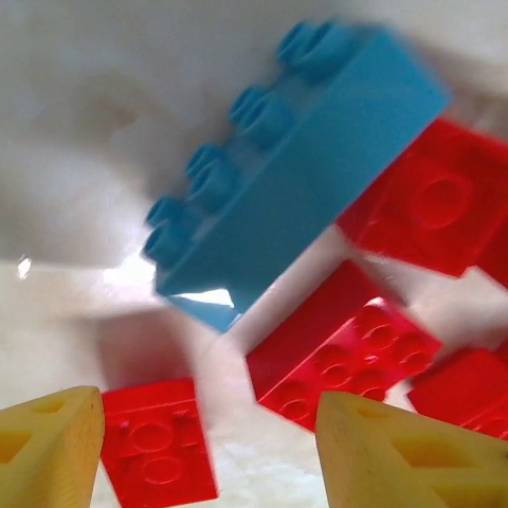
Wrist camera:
For an observer way out past the red lego located at 347,341 and the blue brick located at 352,97, facing the camera, which would be the foreground object, the blue brick located at 352,97 or the red lego located at 347,341?
a) the red lego
b) the blue brick
a

If the gripper ignored the item closer to the image's bottom edge, which of the red lego located at 347,341 or the blue brick located at 352,97 would it pick?
a) the blue brick
b) the red lego
a

Leaving out the nearer of the blue brick located at 352,97 and the red lego located at 347,341 to the camera, is the blue brick located at 352,97 the one left?
a) yes
b) no
b

